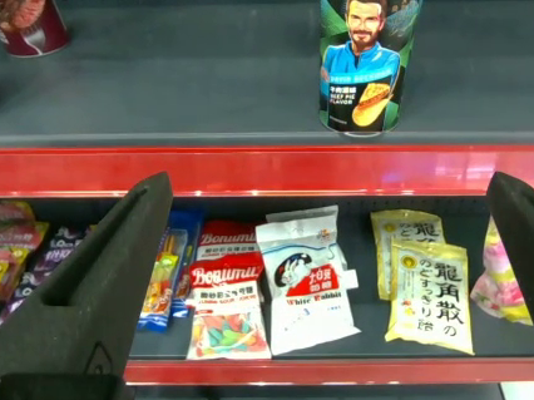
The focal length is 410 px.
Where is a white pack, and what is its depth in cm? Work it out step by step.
Position in the image: (312, 315)
Edge pixels: (289, 222), (316, 344)
Size in pixels = sqrt((316 - 289)^2 + (344 - 222)^2) = 125 px
True size: about 20.7 cm
Depth = focal length * true size / size in pixels = 410 * 20.7 / 125 = 67.9 cm
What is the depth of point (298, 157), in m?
0.314
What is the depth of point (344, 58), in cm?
27.9
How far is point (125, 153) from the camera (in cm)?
31.2
